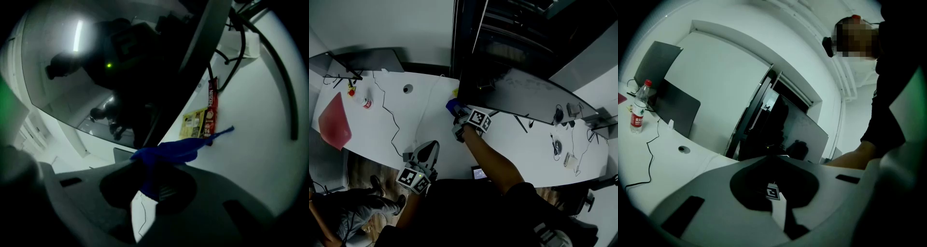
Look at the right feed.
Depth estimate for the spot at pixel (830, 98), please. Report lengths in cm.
The spot at pixel (830, 98) sits about 112.9 centimetres away.
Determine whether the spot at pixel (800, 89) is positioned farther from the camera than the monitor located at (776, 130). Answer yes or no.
Yes.
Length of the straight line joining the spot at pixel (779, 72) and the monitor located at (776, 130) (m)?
I get 0.827 metres.
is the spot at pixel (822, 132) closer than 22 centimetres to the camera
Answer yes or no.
No.
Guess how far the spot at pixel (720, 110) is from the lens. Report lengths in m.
I'd estimate 0.544 metres.
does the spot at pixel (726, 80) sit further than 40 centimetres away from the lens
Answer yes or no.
Yes.
